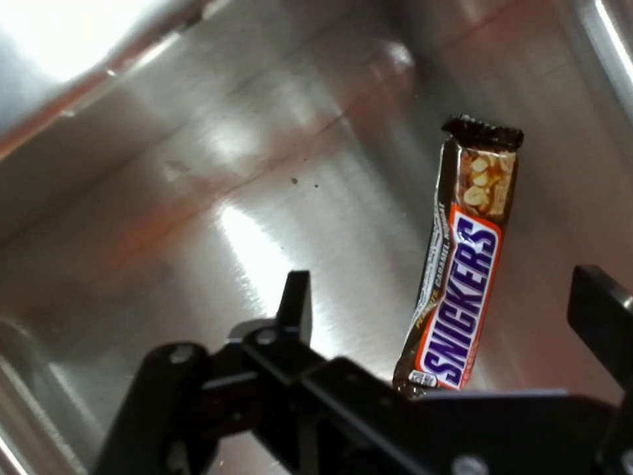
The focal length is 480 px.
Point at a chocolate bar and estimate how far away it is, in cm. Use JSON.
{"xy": [461, 270], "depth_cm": 20.0}
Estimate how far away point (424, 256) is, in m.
0.23
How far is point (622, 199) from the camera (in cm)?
20.2
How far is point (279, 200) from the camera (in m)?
0.23
